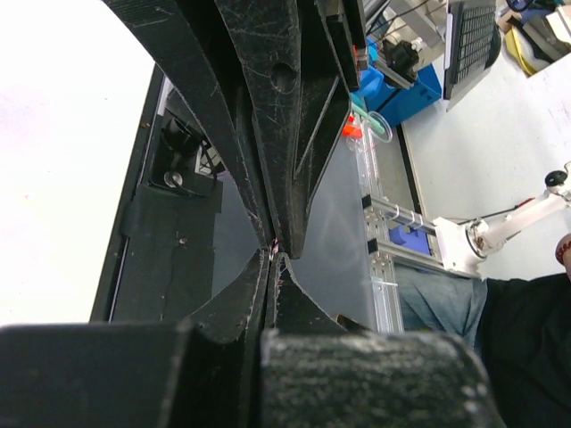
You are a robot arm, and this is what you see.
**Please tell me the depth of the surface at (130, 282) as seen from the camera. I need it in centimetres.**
47.2 centimetres.

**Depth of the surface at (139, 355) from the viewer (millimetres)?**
32 millimetres.

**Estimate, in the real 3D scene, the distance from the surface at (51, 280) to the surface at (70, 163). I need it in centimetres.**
16.8 centimetres.

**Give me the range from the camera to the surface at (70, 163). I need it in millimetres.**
489 millimetres.

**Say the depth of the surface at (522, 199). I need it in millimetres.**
2056 millimetres.

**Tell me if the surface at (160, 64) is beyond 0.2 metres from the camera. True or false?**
False.

